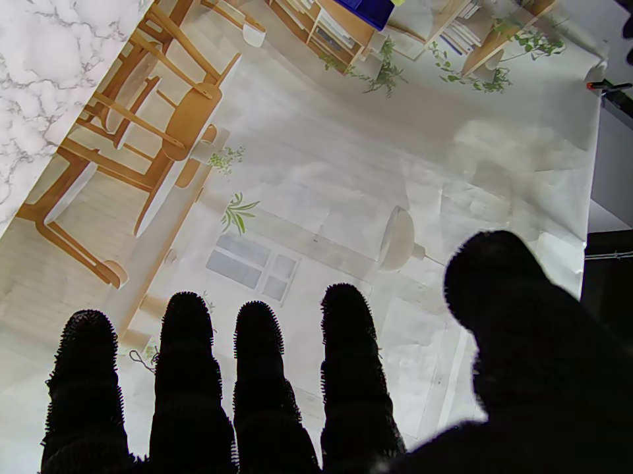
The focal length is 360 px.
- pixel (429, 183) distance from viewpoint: 32.0 in.
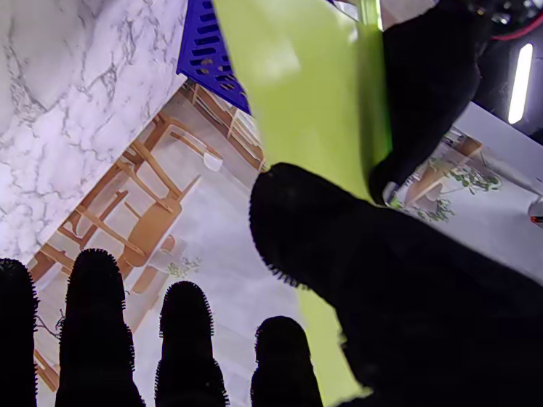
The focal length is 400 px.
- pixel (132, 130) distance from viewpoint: 23.5 in.
